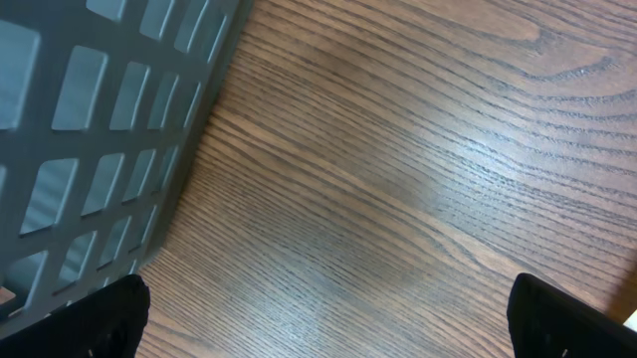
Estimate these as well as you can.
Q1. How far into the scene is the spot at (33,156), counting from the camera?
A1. 108 millimetres.

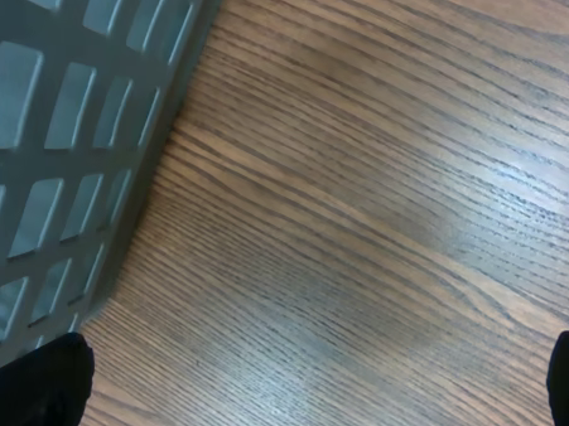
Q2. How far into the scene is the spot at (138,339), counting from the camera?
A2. 247 millimetres.

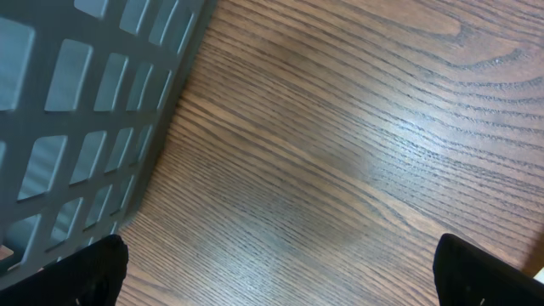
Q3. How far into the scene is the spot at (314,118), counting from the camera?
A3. 207 millimetres.

